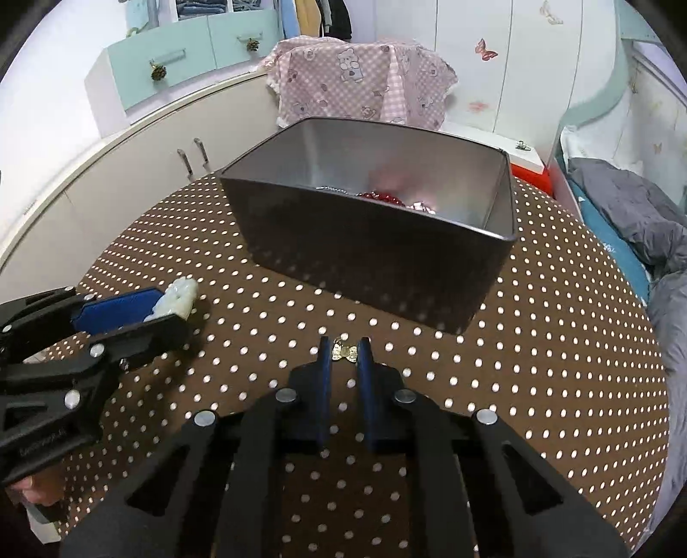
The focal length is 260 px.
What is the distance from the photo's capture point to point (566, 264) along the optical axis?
0.152m

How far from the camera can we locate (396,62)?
1.965 ft

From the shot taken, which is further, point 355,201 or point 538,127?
point 538,127

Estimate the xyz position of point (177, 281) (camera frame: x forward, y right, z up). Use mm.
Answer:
(129, -93, -1)

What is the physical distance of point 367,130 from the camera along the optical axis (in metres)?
0.158

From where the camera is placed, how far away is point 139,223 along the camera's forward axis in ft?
0.727

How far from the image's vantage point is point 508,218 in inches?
3.61

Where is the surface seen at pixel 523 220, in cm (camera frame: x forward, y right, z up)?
(18.3, 15.4, 5.0)

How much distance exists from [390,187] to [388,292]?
0.316 ft

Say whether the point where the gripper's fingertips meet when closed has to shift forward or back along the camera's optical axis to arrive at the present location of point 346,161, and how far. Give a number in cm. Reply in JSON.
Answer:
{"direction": "forward", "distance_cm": 5.7}

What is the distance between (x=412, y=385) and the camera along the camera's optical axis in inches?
4.52

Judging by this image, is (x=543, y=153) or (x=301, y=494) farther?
(x=543, y=153)

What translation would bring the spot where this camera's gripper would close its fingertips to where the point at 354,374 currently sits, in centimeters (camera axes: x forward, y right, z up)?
(-0.8, 0.5, -0.9)

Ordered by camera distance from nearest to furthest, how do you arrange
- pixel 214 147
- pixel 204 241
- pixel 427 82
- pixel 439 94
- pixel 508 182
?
pixel 508 182 → pixel 204 241 → pixel 214 147 → pixel 427 82 → pixel 439 94

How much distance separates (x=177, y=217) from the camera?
0.715ft

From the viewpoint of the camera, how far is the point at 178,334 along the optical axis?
106mm

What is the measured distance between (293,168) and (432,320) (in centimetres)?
13.9

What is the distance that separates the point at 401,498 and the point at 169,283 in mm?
194

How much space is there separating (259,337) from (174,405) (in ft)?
0.210

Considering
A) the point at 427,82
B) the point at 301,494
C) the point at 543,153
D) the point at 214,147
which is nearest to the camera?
the point at 301,494

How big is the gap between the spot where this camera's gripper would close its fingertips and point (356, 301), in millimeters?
31

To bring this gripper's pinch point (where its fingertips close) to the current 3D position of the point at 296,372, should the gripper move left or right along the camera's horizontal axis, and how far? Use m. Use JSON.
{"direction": "left", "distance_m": 0.017}

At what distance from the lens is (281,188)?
10.8cm

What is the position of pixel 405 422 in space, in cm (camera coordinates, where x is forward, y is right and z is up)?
(6.8, 1.9, -4.2)

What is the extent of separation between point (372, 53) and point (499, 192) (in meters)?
0.822

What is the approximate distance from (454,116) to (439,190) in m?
1.482

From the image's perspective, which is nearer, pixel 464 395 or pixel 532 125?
pixel 464 395
